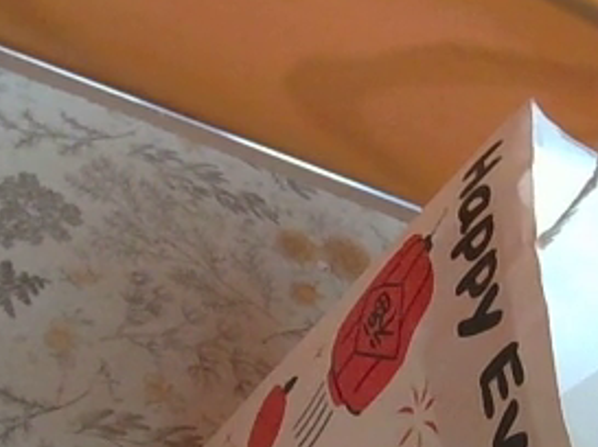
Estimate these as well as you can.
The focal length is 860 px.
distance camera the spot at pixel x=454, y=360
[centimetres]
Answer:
I'd say 22.2 centimetres.
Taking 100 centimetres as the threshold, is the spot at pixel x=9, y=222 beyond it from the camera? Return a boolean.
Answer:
false
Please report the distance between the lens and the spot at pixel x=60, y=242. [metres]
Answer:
About 0.481 metres from the camera.
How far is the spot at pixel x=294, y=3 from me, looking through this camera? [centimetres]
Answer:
I'd estimate 58.0 centimetres.
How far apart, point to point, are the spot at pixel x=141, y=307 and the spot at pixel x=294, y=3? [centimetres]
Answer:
Straight line: 23.2 centimetres.
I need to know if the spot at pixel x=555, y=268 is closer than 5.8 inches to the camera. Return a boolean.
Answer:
false
